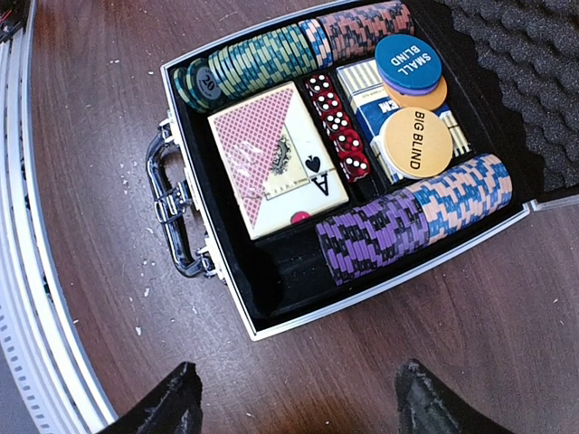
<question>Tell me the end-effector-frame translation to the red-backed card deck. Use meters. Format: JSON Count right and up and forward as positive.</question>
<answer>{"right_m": -0.008, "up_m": 0.033, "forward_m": 0.117}</answer>
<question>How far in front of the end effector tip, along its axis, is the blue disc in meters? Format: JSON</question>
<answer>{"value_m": 0.147}</answer>
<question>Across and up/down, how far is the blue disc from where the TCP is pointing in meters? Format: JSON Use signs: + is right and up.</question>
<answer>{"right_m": 0.076, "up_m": 0.110}</answer>
